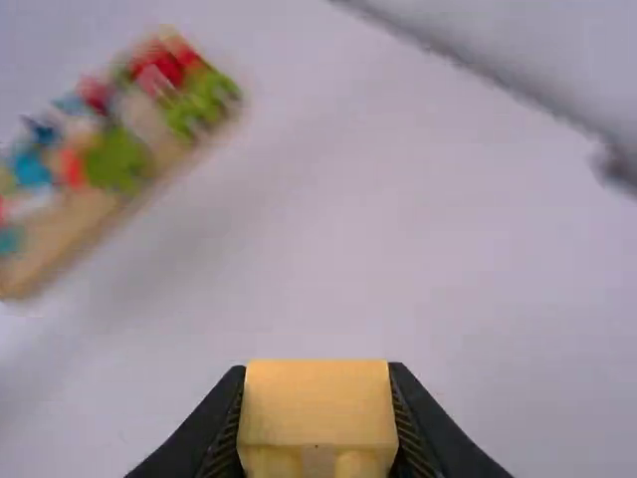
[request] Is distance camera to the yellow block near (318,412) smaller than 4 centimetres? (yes/no)
[reply] no
[request] What's the distance to the spot at pixel (167,167) from the camera position, in cm? Just the number.
[reply] 44.7
[request] Find the distance between the spot at pixel (272,297) and the camera. (Unit: cm) Just the number.
[reply] 34.0
[request] What's the z-distance of the spot at pixel (178,334) from the camera, in cm? Just the number.
[reply] 35.5
[request] Distance of the spot at pixel (16,261) from the lens, in cm? Just the number.
[reply] 46.4
